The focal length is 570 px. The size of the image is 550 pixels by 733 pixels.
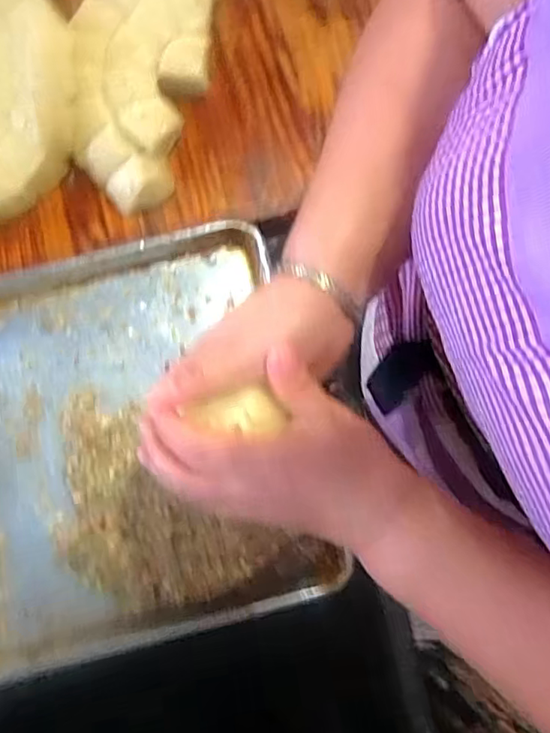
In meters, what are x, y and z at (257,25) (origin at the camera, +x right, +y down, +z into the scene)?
(-0.026, -0.412, 0.661)

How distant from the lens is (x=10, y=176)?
0.574 meters

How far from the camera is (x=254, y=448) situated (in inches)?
12.39

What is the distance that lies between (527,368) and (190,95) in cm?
52.7

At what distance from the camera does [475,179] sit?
24.6 cm

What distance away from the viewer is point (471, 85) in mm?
267

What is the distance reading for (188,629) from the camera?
57.5 centimetres

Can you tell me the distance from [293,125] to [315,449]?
1.532 feet

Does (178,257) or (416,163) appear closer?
(416,163)

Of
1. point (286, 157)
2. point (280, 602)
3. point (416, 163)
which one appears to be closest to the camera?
point (416, 163)

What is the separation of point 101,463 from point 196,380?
11.91 inches

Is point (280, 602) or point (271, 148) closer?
point (280, 602)

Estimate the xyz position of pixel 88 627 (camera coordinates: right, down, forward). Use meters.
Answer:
(-0.204, 0.276, 0.603)

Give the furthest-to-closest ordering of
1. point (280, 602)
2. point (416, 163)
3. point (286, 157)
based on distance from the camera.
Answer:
point (286, 157), point (280, 602), point (416, 163)

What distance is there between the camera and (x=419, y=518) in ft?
1.020

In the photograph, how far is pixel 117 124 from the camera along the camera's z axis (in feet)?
1.896

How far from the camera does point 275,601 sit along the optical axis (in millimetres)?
587

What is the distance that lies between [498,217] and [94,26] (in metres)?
0.567

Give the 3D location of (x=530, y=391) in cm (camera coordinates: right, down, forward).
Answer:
(10.3, 0.9, 24.9)

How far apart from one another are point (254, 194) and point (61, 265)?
0.231 metres

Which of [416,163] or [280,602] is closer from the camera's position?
[416,163]

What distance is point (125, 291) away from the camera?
63.9 cm

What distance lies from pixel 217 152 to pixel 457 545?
501 millimetres
